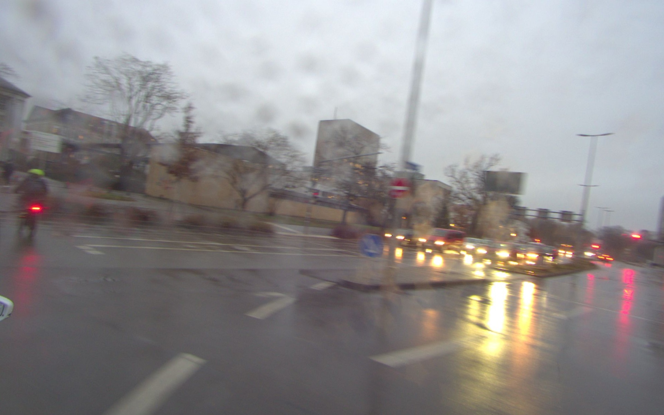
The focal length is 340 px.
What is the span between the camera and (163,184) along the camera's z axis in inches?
1500

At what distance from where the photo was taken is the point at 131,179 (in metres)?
44.8

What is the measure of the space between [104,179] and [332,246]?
45083 mm

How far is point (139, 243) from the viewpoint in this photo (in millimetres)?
10429

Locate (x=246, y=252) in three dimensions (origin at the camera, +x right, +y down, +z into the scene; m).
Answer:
(-3.00, 1.20, 11.71)

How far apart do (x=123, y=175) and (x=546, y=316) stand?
49.8 m

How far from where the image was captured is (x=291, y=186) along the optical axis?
34.2m

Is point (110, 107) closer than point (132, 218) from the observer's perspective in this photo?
No

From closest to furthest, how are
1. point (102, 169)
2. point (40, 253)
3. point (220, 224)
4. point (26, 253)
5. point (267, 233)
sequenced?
point (40, 253)
point (26, 253)
point (220, 224)
point (267, 233)
point (102, 169)

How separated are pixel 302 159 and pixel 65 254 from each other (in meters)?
20.7

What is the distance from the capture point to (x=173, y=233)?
1877 centimetres

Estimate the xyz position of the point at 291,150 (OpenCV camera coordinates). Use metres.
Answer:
(-3.65, -5.52, 29.42)

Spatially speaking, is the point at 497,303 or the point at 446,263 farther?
the point at 446,263

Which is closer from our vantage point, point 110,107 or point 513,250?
point 513,250

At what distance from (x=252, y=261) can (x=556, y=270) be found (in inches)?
803

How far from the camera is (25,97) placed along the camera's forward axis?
2903 inches

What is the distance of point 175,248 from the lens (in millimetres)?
10593

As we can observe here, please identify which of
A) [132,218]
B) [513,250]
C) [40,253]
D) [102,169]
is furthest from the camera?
[102,169]

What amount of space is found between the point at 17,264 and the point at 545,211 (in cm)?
6453

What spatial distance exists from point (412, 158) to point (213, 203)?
33.1 meters

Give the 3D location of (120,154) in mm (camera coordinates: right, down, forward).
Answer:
(-27951, -7854, 44703)

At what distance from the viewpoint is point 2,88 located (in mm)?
69562

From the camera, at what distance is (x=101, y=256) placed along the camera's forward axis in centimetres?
763
